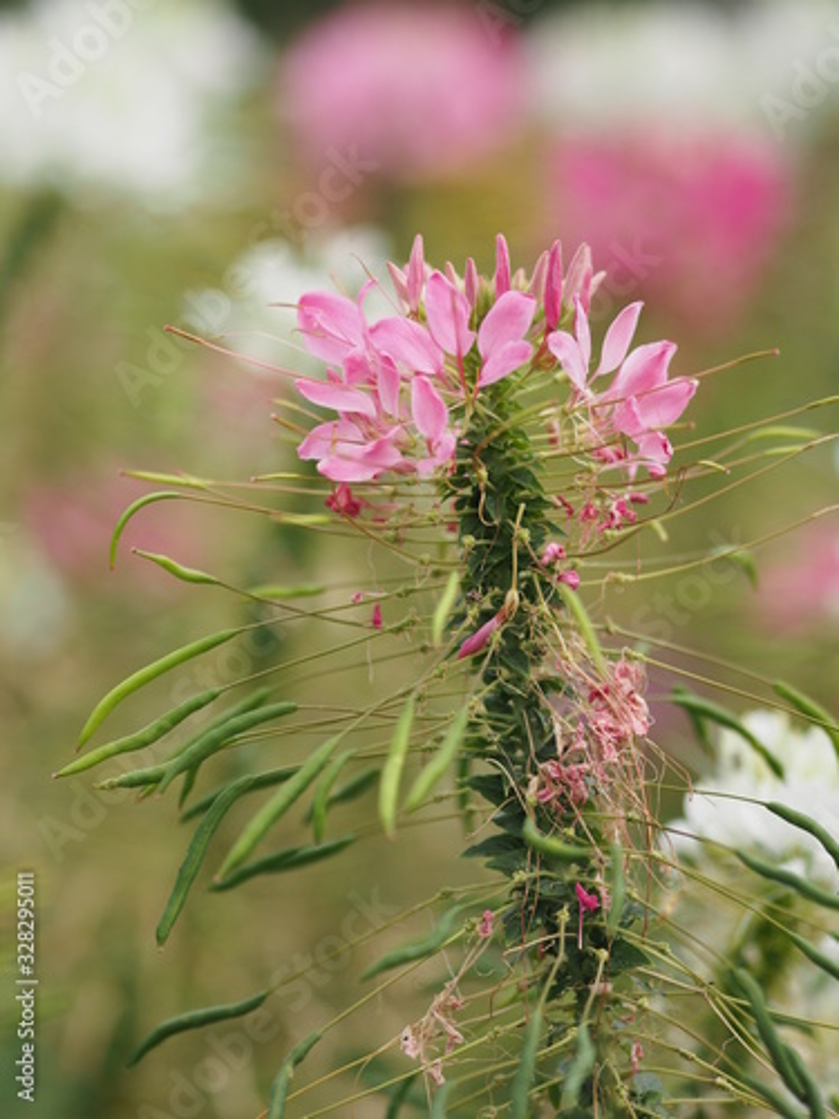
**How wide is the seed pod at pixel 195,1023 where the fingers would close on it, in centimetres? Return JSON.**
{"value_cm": 0.5}

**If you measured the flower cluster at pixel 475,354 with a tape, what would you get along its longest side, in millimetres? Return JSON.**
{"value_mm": 98}

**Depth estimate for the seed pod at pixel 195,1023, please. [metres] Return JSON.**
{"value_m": 0.525}

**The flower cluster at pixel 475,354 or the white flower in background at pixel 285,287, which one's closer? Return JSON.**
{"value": "flower cluster"}

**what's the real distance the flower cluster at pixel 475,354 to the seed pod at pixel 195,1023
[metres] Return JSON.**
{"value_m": 0.181}

